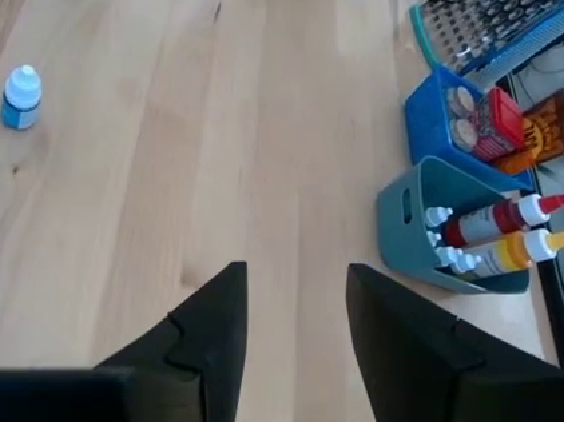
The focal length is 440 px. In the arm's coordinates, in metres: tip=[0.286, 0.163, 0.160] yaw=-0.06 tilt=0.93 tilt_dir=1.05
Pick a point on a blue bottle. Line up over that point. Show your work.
Blue bottle: pixel (20, 96)
Where the gripper would land: (120, 353)
Error right in the picture ≈ -0.082 m
Error up in the picture ≈ 0.125 m
Picture right, in the arm's axes = (cos(yaw), sin(yaw)) = (cos(-0.06), sin(-0.06)) = (0.998, -0.060)
Picture up, in the arm's axes = (-sin(yaw), cos(yaw)) = (0.060, 0.998)
Move = error right × picture right + error up × picture up = -0.082 × (0.998, -0.060) + 0.125 × (0.060, 0.998) = (-0.074, 0.130) m
Target = tip + move = (0.286, 0.163) + (-0.074, 0.130) = (0.212, 0.293) m
Length of the move = √((-0.074)² + 0.130²) = 0.150 m
Lined up to begin with (within 0.02 m)? 0.150 ≥ 0.02, so no
